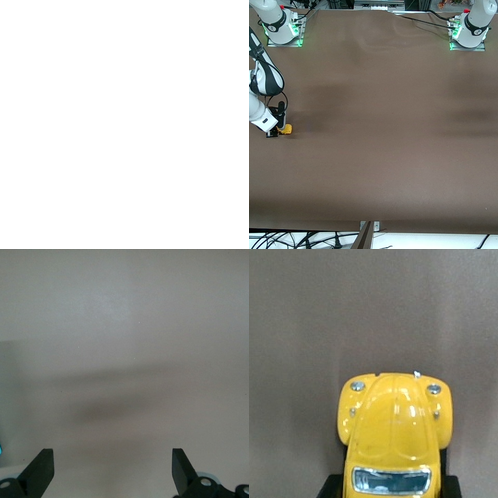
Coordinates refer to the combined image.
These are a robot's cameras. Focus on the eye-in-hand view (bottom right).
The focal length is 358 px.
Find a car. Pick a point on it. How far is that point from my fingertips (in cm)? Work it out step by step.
Where the fingertips would meet: pixel (394, 495), depth ≈ 16.4 cm
Car: pixel (393, 485), depth ≈ 12.9 cm
Forward = object depth − fingertip depth = 12.9 − 16.4 = -3.5 cm
Right of the fingertips ≈ 0.2 cm
Down from the fingertips ≈ -1.6 cm
Straight-line distance = √(forward² + right² + down²) = √((-3.5)² + 0.2² + (-1.6)²) = 3.9 cm
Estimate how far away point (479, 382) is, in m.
0.160
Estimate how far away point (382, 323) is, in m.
0.156
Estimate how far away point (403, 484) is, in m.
0.130
